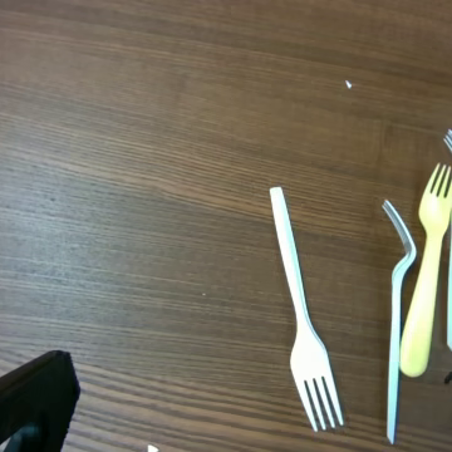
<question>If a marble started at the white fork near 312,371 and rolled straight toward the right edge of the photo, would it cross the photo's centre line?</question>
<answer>No.</answer>
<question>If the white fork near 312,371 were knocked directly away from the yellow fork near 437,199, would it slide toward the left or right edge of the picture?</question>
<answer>Left.</answer>
